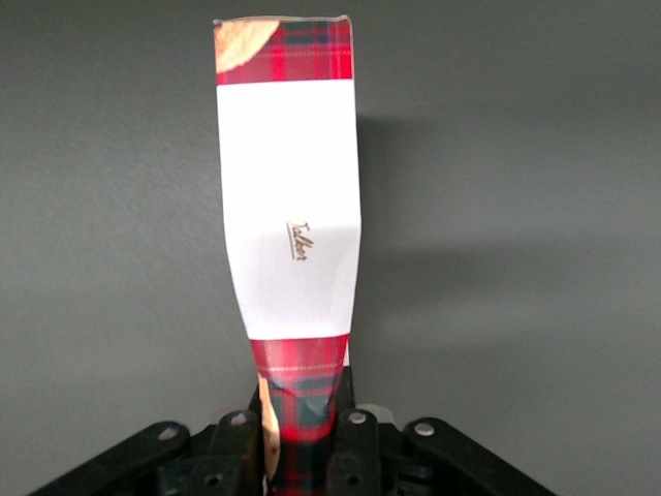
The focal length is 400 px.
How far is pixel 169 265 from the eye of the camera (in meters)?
0.206

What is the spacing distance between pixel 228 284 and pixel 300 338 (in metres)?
0.106

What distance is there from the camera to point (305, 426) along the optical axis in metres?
0.112

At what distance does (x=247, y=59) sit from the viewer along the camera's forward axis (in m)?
0.103

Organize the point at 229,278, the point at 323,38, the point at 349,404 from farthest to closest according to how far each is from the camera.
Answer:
1. the point at 229,278
2. the point at 349,404
3. the point at 323,38

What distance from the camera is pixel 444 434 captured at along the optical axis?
4.12 inches

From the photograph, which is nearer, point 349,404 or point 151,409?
point 349,404

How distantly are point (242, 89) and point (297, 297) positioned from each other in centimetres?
5.7

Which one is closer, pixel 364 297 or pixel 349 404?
pixel 349 404

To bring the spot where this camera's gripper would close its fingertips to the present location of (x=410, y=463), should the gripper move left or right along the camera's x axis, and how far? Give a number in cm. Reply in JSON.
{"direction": "right", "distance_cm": 3.2}

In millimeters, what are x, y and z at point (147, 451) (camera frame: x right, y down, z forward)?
(-48, 50, 102)

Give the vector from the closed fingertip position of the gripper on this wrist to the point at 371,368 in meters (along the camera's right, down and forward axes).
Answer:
(0.032, 0.008, 0.045)

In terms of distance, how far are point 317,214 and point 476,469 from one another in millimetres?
72

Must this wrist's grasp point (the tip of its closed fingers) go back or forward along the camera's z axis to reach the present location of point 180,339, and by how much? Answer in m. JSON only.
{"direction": "forward", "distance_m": 0.045}

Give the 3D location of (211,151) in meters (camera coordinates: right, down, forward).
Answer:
(-0.062, -0.052, 0.203)

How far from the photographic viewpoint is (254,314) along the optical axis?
0.110 meters

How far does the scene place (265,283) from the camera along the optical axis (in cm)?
10.9

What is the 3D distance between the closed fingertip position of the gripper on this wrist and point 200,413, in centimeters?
8.2

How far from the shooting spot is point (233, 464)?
90mm

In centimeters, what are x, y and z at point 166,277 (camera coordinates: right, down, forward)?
(-8.6, 1.2, 20.7)

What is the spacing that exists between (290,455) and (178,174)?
150 millimetres

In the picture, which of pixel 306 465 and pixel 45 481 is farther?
pixel 45 481

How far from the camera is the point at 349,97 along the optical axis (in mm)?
105

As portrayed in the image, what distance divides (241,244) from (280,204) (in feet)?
0.049

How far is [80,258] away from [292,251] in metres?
0.156

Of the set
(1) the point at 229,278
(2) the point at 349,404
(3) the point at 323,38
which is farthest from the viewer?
(1) the point at 229,278

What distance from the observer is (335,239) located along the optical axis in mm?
108
